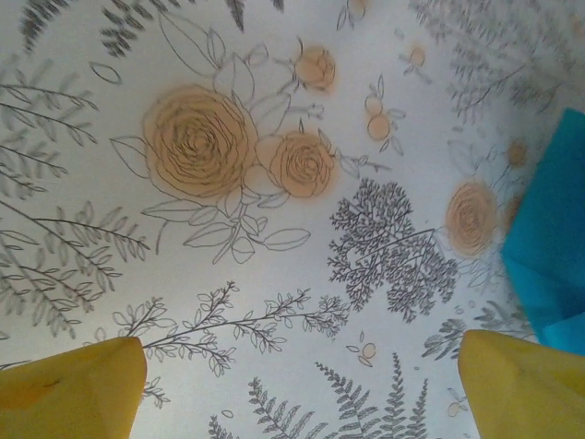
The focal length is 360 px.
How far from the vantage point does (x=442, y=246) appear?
0.184 metres

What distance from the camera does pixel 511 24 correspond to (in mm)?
201

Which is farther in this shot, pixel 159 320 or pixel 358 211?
pixel 358 211

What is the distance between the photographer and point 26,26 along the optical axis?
0.104 meters

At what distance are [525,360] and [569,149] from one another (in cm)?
20.5

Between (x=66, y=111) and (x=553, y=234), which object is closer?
(x=66, y=111)

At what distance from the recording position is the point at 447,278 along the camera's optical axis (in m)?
0.187

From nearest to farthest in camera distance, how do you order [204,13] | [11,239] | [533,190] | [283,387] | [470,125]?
[11,239]
[204,13]
[283,387]
[470,125]
[533,190]

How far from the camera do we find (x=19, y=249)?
0.105 metres

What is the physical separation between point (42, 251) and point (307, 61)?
116mm

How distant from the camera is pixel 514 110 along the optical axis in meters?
0.206

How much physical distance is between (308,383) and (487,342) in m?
0.090

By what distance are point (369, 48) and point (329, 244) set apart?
0.290 ft

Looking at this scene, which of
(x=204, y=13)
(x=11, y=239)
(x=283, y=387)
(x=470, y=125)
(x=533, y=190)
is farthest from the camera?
(x=533, y=190)

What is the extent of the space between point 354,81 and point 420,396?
157mm

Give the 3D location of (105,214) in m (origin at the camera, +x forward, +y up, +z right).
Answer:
(0.115, 0.002, -0.060)

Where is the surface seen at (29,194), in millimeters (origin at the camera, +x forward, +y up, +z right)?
(106, 7, -78)

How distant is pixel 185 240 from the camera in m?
0.126

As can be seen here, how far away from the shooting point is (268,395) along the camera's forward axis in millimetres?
143

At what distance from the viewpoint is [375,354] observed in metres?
0.167

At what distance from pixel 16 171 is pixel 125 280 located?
45 mm

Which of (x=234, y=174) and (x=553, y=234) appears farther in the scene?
(x=553, y=234)

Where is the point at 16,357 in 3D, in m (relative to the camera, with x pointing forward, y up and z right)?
(0.106, -0.041, -0.082)
